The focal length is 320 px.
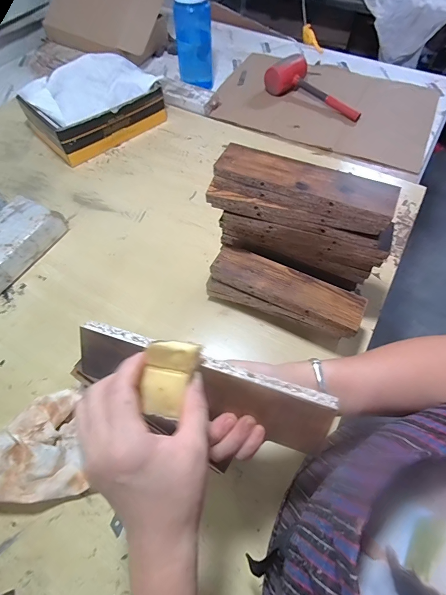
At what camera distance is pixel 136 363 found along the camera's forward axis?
24.7 centimetres

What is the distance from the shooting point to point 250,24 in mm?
1335

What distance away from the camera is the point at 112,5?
109.8 centimetres

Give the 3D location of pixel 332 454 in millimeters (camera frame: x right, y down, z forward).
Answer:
(130, 186, 375)

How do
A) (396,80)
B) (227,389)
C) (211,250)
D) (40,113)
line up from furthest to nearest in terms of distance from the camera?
(396,80) > (40,113) > (211,250) > (227,389)

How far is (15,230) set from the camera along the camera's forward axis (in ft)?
2.041

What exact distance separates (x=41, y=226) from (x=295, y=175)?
503mm

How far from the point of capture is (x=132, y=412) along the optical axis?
218 mm

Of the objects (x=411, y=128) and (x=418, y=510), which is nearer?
(x=418, y=510)

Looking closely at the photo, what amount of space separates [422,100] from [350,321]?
0.975m

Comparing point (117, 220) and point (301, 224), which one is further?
point (117, 220)

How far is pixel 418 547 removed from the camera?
19.6 centimetres

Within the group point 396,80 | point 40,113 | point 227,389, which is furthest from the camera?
point 396,80

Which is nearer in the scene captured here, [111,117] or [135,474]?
[135,474]

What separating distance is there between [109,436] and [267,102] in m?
1.084

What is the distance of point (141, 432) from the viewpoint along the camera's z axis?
0.704ft

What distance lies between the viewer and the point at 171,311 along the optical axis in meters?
0.585

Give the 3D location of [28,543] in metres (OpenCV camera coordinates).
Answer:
(-0.252, 0.319, 0.414)

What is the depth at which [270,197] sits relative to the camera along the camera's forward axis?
446 mm

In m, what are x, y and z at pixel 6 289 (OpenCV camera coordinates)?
(-0.418, -0.016, 0.617)

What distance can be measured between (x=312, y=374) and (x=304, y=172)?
275 mm

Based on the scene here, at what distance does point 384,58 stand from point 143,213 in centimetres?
164.7

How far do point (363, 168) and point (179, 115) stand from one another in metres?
0.534
